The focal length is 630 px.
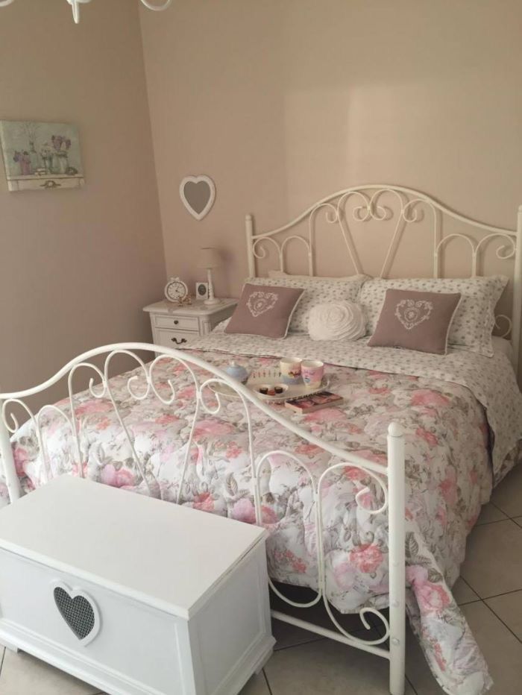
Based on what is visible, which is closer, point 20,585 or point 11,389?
point 20,585

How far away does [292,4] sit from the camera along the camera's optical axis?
134 inches

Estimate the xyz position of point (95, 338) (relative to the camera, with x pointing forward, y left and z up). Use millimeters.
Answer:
(3838, 1011, 57)

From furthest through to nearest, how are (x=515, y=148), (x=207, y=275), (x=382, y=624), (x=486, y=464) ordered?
(x=207, y=275) > (x=515, y=148) > (x=486, y=464) > (x=382, y=624)

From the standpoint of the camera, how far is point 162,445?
2.09 m

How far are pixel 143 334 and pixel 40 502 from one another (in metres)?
2.23

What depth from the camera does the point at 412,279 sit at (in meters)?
3.22

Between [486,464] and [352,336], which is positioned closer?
[486,464]

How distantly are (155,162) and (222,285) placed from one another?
0.92 meters

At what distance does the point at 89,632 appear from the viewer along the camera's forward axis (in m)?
1.79

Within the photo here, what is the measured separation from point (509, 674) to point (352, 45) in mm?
2935

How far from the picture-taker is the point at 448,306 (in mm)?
2869

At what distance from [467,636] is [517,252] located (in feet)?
6.59

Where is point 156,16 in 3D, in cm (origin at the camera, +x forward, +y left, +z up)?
(384, 63, 202)

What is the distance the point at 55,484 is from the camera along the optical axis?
7.05 feet

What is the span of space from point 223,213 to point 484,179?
1594mm

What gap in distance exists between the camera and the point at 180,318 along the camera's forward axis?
3.89m

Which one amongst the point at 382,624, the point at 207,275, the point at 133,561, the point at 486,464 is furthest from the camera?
the point at 207,275

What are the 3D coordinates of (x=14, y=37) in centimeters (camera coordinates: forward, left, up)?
(320, 125, 158)

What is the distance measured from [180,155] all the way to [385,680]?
323 cm

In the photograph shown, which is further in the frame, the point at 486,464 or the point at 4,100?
the point at 4,100

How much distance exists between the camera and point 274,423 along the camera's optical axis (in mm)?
2141

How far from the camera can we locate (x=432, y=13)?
3.05 meters
